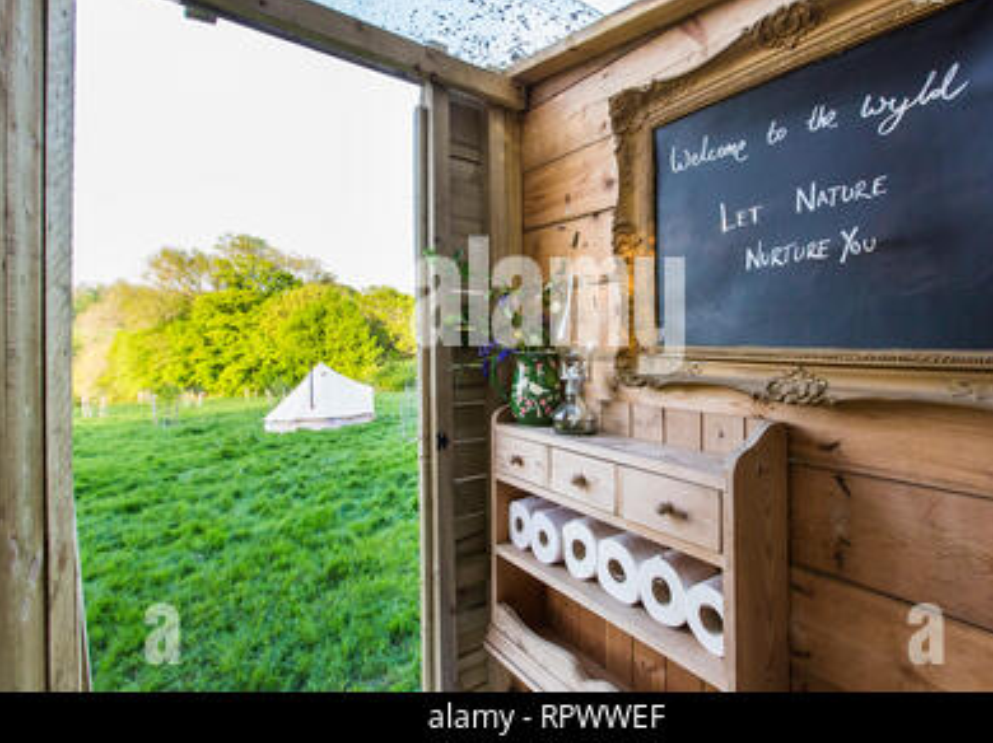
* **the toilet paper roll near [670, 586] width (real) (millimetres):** 89
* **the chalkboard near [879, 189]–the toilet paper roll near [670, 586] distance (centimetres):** 68
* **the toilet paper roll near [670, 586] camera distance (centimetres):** 91
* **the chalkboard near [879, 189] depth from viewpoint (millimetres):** 804
